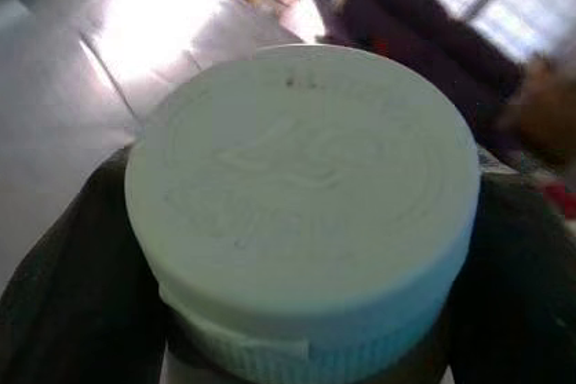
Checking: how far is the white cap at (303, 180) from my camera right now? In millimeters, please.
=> Its depth is about 63 millimeters.
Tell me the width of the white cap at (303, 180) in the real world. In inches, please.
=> About 1.6 inches.
